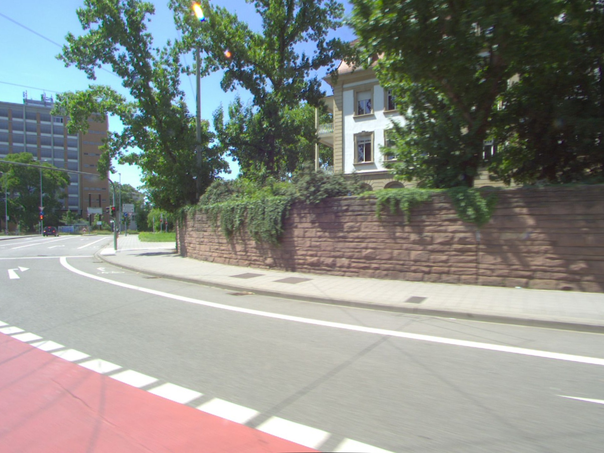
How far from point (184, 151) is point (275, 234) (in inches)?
499

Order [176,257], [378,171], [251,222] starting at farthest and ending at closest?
[378,171] > [176,257] > [251,222]

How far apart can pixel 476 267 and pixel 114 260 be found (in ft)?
54.4

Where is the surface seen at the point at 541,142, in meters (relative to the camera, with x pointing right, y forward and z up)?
(7.42, 11.16, 2.52)

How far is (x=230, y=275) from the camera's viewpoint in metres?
12.3

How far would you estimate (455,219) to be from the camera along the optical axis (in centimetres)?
959

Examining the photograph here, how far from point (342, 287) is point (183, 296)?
4.03 meters

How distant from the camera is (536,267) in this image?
863 cm

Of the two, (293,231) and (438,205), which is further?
(293,231)

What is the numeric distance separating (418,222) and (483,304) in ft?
10.7

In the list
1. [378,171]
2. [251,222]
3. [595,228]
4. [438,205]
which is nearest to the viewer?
[595,228]

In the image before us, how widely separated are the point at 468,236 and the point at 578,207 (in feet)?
8.02

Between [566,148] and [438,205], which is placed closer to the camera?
[438,205]

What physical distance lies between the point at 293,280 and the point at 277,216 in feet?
8.81

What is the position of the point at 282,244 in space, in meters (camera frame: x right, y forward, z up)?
(-0.69, 13.06, -0.60)

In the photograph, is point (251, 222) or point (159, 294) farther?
point (251, 222)

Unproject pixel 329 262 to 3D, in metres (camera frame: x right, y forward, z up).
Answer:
(0.89, 11.76, -1.10)

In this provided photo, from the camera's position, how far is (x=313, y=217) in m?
12.1

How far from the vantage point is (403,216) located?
34.0 ft

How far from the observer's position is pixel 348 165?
35.6 meters

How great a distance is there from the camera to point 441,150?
13592 millimetres

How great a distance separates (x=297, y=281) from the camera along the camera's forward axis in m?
10.7

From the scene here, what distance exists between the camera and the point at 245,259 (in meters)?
14.7
